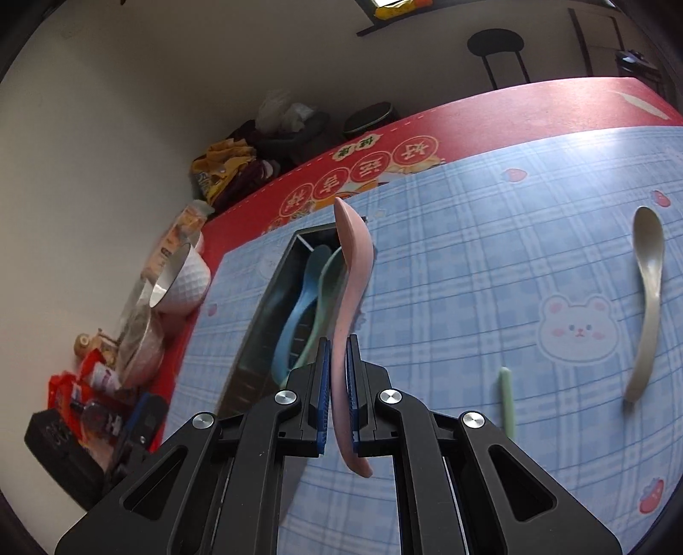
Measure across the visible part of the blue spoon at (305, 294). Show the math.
Real size ≈ 14.5 cm
Opposite edges: (274, 381), (324, 245)
Apparent size = sqrt((324 - 274)^2 + (381 - 245)^2) = 145 px
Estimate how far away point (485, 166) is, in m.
0.239
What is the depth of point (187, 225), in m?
0.699
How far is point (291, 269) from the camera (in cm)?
28.0
